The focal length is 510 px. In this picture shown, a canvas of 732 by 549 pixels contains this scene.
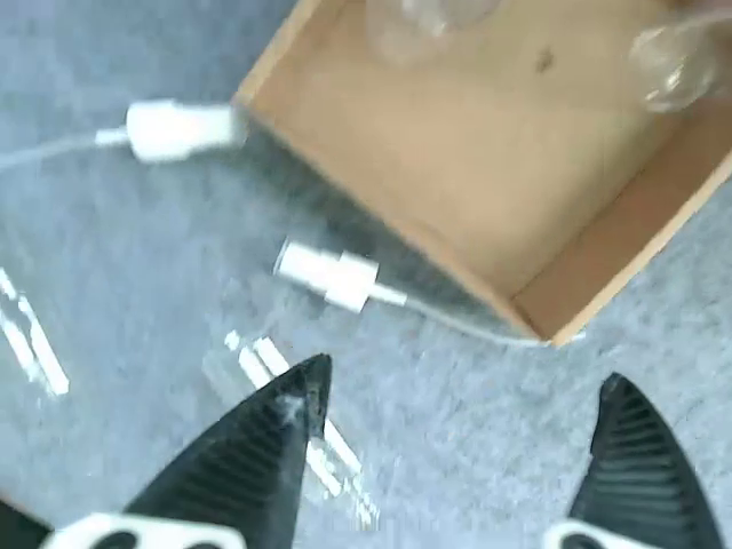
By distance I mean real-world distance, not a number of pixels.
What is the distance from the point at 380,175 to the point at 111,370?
0.15 meters

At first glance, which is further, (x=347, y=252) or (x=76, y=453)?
(x=76, y=453)

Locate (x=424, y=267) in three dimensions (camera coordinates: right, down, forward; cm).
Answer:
(2.1, -0.4, 23.2)

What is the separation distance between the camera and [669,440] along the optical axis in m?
0.09

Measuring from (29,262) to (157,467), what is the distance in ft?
0.37

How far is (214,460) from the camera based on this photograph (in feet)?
0.29

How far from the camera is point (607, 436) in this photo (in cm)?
9.8

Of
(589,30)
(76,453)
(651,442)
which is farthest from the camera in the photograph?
(76,453)

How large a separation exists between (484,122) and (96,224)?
0.17 meters

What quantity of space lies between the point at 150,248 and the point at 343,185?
92mm

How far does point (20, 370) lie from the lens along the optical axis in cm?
23.9

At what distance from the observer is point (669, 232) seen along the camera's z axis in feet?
0.62

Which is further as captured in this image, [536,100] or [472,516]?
[472,516]

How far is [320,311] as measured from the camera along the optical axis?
0.774 ft

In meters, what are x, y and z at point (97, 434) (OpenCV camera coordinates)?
(-0.135, 0.076, 0.249)

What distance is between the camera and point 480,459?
258 millimetres

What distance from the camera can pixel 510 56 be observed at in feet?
0.70

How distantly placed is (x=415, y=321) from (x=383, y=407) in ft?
0.15

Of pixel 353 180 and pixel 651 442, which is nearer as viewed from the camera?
pixel 651 442

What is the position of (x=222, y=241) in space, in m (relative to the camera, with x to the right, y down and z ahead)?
(-0.069, -0.015, 0.227)

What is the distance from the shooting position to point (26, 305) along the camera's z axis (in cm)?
23.1

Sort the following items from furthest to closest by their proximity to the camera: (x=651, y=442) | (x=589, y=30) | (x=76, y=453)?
(x=76, y=453), (x=589, y=30), (x=651, y=442)

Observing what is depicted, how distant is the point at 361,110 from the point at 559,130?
0.278 ft
